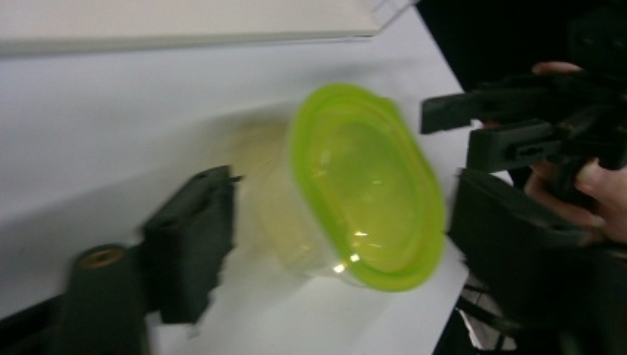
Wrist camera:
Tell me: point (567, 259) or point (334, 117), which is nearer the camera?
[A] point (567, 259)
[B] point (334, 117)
[A]
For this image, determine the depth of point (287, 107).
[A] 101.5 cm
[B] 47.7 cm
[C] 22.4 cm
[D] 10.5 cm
[C]
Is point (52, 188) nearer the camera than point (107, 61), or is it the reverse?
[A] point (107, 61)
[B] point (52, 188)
[B]
